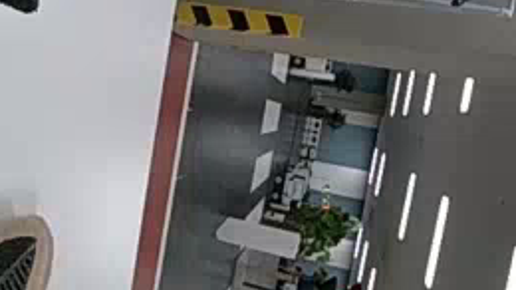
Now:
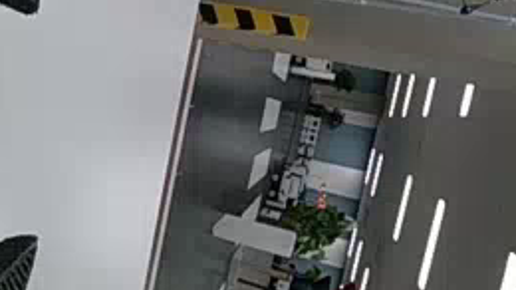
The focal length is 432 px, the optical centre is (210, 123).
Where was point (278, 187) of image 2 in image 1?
[282, 190]
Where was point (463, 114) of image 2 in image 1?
[463, 110]
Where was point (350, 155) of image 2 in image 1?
[352, 156]
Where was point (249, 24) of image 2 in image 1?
[242, 25]
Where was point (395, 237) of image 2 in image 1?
[401, 236]
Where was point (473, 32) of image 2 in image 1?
[467, 25]
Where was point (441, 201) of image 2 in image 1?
[445, 198]
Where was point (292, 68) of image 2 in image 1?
[291, 70]
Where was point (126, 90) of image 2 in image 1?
[101, 79]
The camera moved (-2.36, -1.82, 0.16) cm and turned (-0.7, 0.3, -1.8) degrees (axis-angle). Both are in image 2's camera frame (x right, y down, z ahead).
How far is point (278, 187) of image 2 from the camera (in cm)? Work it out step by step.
Same point in image 1: (282, 190)
Lens distortion: small
Without the rotation = (282, 190) rotated by (0.7, -0.3, 1.8) degrees = (277, 187)
Parallax in x = 277 − 278 = -1 px, too small to triangulate
Depth by eye ≈ 928.1 cm
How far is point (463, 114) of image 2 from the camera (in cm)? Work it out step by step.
Same point in image 1: (463, 110)
Lens distortion: small
Without the rotation = (463, 110) rotated by (0.7, -0.3, 1.8) degrees = (460, 113)
Parallax in x = 460 − 463 = -3 px, too small to triangulate
Depth by eye ≈ 565.1 cm
